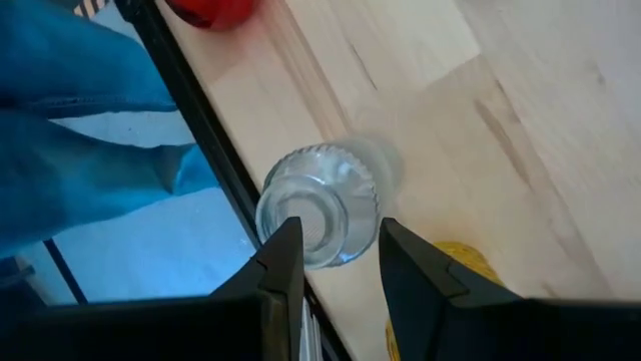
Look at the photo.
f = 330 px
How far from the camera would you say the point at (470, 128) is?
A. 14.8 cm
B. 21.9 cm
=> B.
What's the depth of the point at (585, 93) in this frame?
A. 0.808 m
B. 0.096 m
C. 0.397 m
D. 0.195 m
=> D.
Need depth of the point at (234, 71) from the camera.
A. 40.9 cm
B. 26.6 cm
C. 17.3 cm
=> B.
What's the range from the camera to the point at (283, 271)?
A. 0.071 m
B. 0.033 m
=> A.
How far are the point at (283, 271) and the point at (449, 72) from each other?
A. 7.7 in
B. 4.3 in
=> A.
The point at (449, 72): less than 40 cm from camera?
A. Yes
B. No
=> A.
